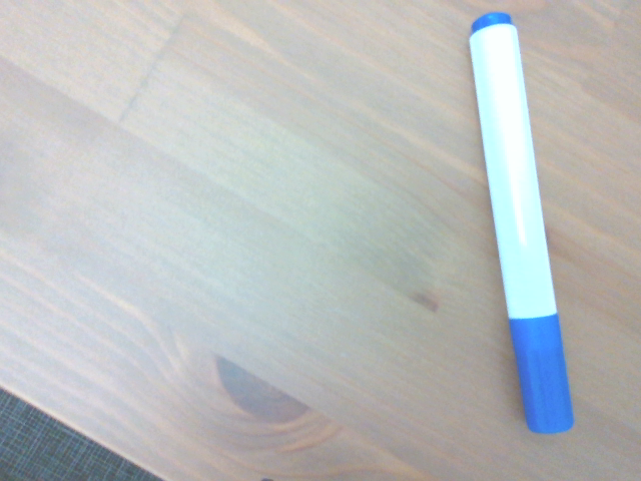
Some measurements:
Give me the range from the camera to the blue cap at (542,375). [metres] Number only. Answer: 0.187
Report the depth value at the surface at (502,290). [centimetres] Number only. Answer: 20.2
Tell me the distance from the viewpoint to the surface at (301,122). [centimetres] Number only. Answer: 20.1
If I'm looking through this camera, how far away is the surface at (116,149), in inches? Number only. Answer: 7.7
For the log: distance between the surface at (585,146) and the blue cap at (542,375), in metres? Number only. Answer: 0.079
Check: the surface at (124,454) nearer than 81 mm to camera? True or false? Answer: False
